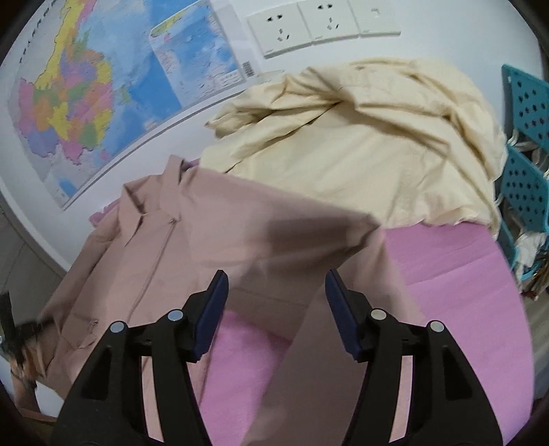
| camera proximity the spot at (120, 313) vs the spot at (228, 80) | spot at (120, 313) |
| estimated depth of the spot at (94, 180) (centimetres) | 47.5 |
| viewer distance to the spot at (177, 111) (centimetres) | 34.9 |
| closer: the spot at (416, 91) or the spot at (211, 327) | spot at (211, 327) |
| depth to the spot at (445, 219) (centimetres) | 16.2 |
